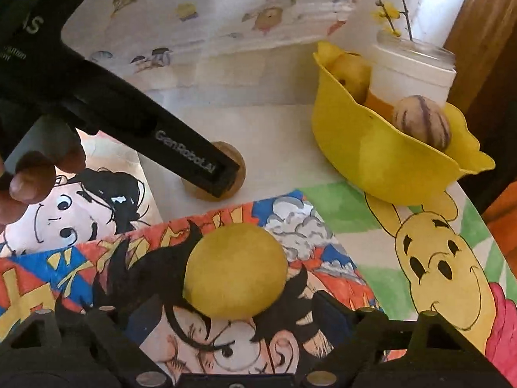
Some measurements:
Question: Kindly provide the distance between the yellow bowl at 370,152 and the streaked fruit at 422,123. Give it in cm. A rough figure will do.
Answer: 6

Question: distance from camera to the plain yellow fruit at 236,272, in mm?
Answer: 149

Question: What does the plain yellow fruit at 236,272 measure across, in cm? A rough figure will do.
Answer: 6

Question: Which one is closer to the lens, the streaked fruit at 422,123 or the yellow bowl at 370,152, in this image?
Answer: streaked fruit

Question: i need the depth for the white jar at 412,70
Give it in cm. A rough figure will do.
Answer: 18

